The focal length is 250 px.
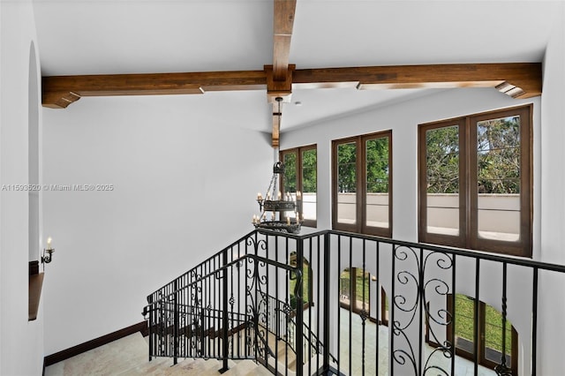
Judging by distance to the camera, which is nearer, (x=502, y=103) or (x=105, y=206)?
(x=502, y=103)

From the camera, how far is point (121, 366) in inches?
133

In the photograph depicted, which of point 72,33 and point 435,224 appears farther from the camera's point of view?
point 435,224

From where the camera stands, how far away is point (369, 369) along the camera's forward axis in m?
4.73

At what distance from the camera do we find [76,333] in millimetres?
3699

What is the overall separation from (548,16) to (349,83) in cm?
169

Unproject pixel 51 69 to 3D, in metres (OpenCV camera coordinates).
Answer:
(-2.57, -1.32, 2.84)

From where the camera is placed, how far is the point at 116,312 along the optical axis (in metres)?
4.07

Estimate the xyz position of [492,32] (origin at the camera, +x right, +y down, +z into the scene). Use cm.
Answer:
(190, -141, 231)

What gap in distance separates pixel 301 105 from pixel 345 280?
455cm

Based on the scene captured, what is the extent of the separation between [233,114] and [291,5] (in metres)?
3.34

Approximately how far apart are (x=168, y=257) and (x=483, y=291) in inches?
196

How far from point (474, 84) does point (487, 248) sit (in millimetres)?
2207

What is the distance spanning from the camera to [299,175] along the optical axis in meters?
6.37

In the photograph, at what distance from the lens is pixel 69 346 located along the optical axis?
363 centimetres

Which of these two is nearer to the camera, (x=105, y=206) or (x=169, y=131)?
(x=105, y=206)

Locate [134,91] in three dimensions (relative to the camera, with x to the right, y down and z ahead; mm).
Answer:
(-1760, -1151, 3035)

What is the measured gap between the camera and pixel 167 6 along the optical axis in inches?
80.7

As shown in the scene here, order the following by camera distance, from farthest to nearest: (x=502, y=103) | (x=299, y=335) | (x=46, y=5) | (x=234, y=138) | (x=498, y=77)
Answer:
(x=234, y=138), (x=502, y=103), (x=498, y=77), (x=46, y=5), (x=299, y=335)

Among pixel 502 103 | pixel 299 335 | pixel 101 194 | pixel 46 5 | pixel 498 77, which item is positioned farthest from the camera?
pixel 101 194

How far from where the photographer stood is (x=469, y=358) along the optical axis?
452cm

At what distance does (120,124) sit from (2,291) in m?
3.55

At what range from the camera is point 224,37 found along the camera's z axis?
7.86 feet
